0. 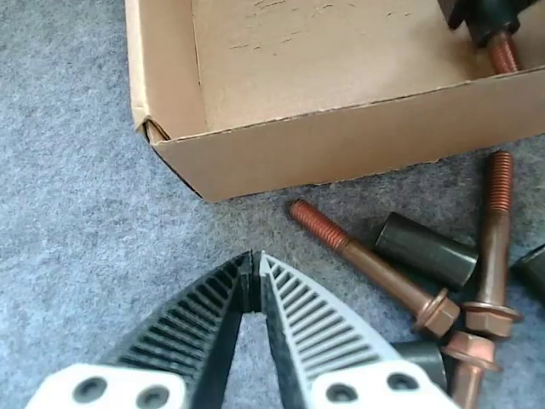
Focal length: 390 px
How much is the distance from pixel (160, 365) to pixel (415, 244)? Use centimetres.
They're about 9.5 centimetres apart.
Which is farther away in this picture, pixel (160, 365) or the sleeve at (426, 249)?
The sleeve at (426, 249) sits farther back.
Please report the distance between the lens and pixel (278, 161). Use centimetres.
Somewhere near 12.8 centimetres.
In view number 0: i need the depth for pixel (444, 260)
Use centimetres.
13.3 centimetres.
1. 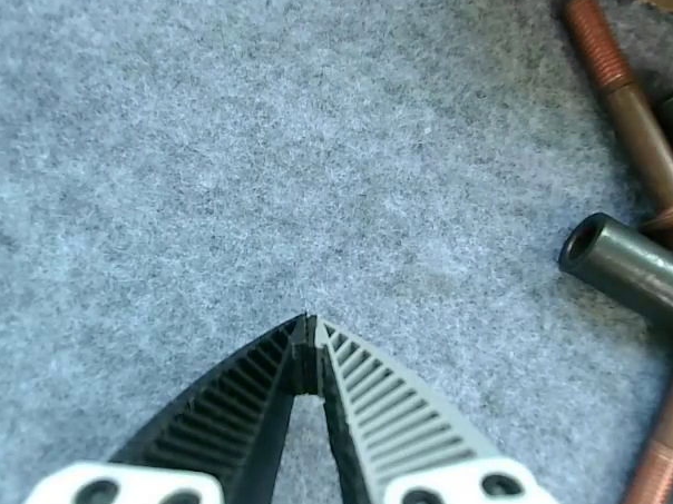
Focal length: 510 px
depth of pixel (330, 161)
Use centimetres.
The camera is 12.6 centimetres from pixel (330, 161).
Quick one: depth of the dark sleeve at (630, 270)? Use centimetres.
Maybe 11.8 centimetres.
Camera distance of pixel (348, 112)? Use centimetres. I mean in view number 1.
It's 12.7 centimetres away.
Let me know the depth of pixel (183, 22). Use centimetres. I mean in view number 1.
Depth: 12.3 centimetres.
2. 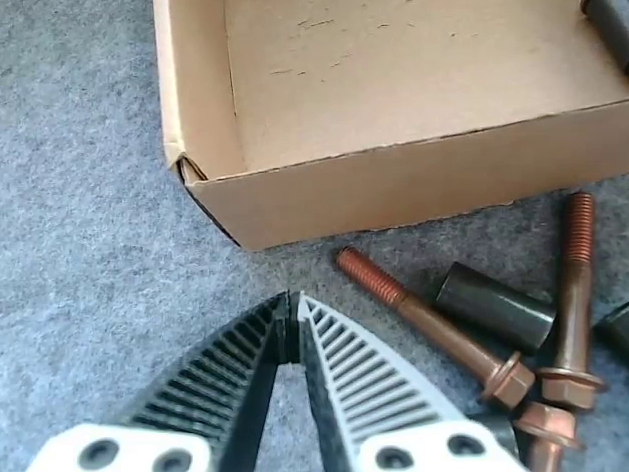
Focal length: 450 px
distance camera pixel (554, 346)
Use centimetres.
13.7 centimetres from the camera.
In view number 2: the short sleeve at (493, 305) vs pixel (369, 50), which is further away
Pixel (369, 50) is the more distant one.
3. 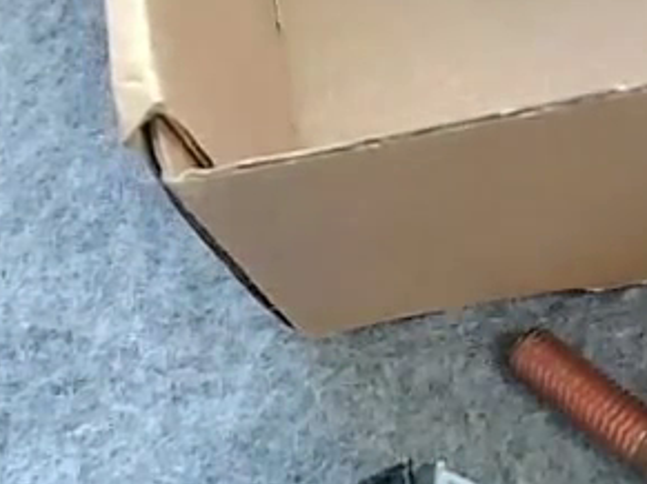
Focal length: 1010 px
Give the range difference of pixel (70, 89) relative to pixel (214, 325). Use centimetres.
Close to 2.8 centimetres.
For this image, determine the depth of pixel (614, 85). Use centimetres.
Somewhere near 16.6 centimetres.
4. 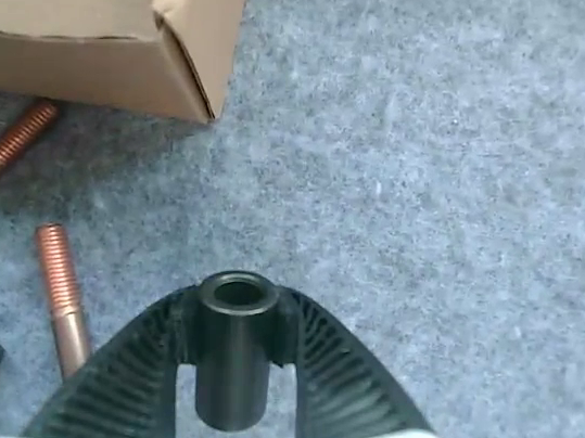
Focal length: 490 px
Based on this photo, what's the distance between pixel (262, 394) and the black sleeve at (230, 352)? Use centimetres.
Roughly 1.5 centimetres.
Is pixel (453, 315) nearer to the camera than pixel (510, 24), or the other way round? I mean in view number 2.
The closer one is pixel (453, 315).
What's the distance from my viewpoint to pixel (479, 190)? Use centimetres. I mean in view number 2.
It's about 14.3 centimetres away.
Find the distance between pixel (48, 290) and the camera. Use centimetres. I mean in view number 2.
Depth: 17.2 centimetres.
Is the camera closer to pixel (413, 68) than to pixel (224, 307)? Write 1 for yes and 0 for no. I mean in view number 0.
0
